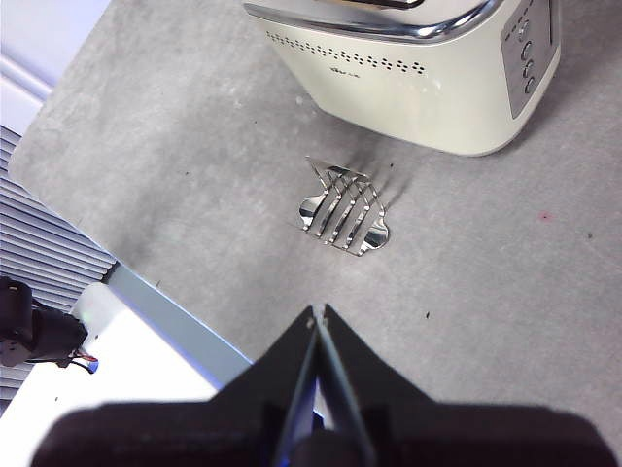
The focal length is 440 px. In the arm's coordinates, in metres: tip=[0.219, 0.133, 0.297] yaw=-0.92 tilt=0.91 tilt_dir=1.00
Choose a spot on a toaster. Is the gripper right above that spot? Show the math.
Toaster: at (428, 88)
Where the gripper would land: (458, 416)
Error right in the image: about 0.026 m, ignoring height (the point only appears left of the landing spot because of the viewpoint)
Error up in the image: about 0.220 m
Image right, in the arm's axes = (cos(yaw), sin(yaw)) = (cos(-0.92), sin(-0.92)) = (0.606, -0.796)
Image up, in the arm's axes = (-sin(yaw), cos(yaw)) = (0.796, 0.606)
Move = error right * image right + error up * image up = 0.026 * (0.606, -0.796) + 0.220 * (0.796, 0.606) = (0.191, 0.113) m
Target = tip + move = (0.219, 0.133) + (0.191, 0.113) = (0.410, 0.246) m
Distance to move = sqrt(0.191^2 + 0.113^2) = 0.222 m
Lined up (within 0.02 m)? 0.222 >= 0.02, so no
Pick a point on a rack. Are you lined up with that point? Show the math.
Rack: at (342, 208)
Where the gripper would land: (458, 416)
Error right in the image: about -0.092 m
Error up in the image: about 0.209 m
Image right, in the arm's axes = (cos(yaw), sin(yaw)) = (cos(-0.92), sin(-0.92)) = (0.606, -0.796)
Image up, in the arm's axes = (-sin(yaw), cos(yaw)) = (0.796, 0.606)
Move = error right * image right + error up * image up = -0.092 * (0.606, -0.796) + 0.209 * (0.796, 0.606) = (0.111, 0.200) m
Target = tip + move = (0.219, 0.133) + (0.111, 0.200) = (0.330, 0.333) m
Distance to move = sqrt(0.111^2 + 0.200^2) = 0.229 m
Lined up (within 0.02 m)? 0.229 >= 0.02, so no
